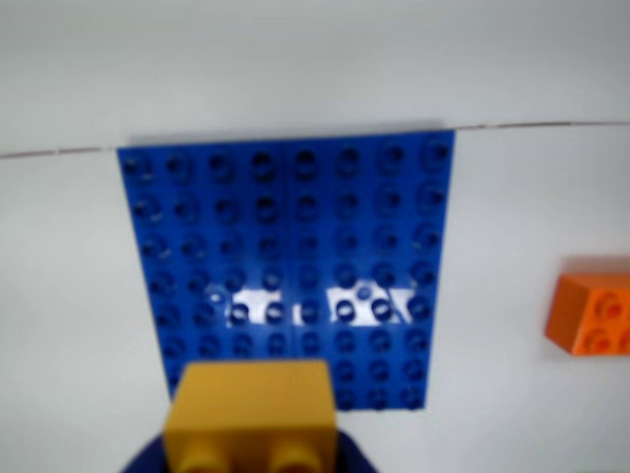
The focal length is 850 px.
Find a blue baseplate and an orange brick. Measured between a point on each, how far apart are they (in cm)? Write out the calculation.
Blue baseplate: pixel (296, 247), depth ≈ 28.8 cm
Orange brick: pixel (593, 313), depth ≈ 29.3 cm
Offset across the image ≈ 10.4 cm
Depth offset = 29.3 - 28.8 = 0.5 cm
Straight-line distance = sqrt(offset across the image^2 + depth offset^2) = sqrt(10.4^2 + 0.5^2) = 10.4 cm
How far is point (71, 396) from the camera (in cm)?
30.6
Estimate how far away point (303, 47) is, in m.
0.27
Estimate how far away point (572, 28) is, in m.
0.28
